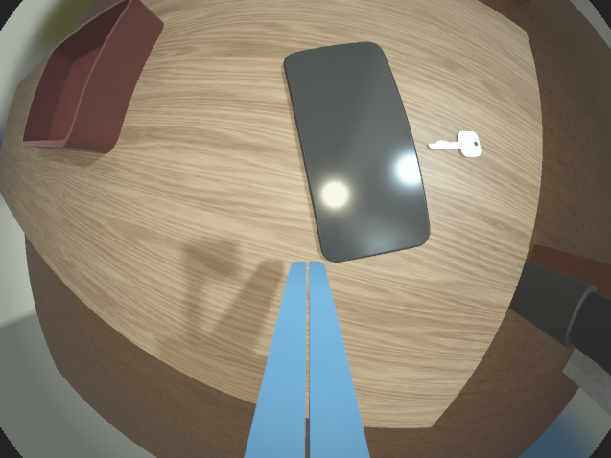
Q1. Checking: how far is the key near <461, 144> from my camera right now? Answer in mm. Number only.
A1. 133

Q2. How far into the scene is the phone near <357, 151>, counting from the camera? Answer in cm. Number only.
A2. 13.9

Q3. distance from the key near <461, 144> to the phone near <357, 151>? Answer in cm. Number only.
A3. 8.4

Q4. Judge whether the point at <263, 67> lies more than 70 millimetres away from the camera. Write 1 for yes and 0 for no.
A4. 1

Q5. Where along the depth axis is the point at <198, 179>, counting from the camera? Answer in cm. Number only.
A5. 16.2

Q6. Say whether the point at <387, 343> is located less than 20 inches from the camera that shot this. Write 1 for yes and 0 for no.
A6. 1

